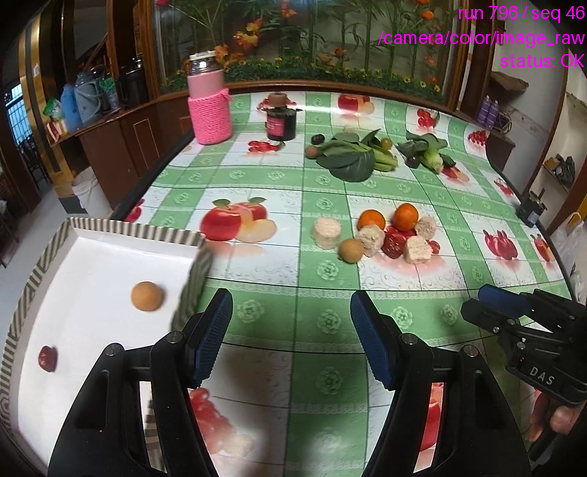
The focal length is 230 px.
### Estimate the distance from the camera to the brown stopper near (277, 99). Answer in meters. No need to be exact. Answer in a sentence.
The brown stopper near (277, 99) lies at roughly 0.35 metres from the camera.

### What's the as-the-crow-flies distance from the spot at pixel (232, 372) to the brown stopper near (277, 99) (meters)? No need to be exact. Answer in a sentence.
Between the spot at pixel (232, 372) and the brown stopper near (277, 99), the distance is 0.40 metres.

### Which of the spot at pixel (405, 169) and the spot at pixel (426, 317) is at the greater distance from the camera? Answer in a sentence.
Of the spot at pixel (405, 169) and the spot at pixel (426, 317), the one farther from the camera is the spot at pixel (405, 169).

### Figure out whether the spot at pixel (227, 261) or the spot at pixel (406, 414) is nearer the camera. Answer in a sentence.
Of the spot at pixel (227, 261) and the spot at pixel (406, 414), the one nearer the lens is the spot at pixel (406, 414).

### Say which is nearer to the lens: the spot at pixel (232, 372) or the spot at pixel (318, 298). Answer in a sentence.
Between the spot at pixel (232, 372) and the spot at pixel (318, 298), the one that comes first in depth is the spot at pixel (232, 372).

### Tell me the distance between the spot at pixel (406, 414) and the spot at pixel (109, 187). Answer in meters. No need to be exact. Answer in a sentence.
Measured point to point, the spot at pixel (406, 414) and the spot at pixel (109, 187) are 1.80 metres apart.

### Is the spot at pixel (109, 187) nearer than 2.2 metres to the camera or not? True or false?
true

